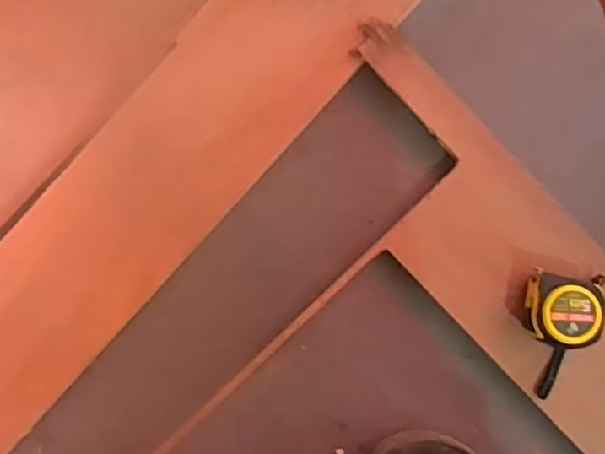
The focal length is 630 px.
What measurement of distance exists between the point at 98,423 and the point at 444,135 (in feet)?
1.385

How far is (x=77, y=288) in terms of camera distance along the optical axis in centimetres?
58.7

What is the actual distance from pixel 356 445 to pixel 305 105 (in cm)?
32.3

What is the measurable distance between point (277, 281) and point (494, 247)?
0.206 meters

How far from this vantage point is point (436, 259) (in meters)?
0.582

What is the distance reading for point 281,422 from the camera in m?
0.597

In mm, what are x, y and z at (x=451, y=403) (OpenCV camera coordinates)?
(142, 168, 596)

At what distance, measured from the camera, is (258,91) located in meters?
0.586

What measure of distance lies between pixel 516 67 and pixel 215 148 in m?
0.307

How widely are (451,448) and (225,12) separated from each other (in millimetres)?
447

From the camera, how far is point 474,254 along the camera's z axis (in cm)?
58.2

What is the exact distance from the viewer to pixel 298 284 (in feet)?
1.999

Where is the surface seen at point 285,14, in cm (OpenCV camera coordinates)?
(-1.5, -19.0, 57.6)

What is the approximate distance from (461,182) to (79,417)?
419mm

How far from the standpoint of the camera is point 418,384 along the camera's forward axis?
59.3 centimetres

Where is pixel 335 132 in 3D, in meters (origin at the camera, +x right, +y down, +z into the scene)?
(0.031, -0.087, 0.593)

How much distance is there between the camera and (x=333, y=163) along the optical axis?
1.960 ft

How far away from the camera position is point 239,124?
590 millimetres
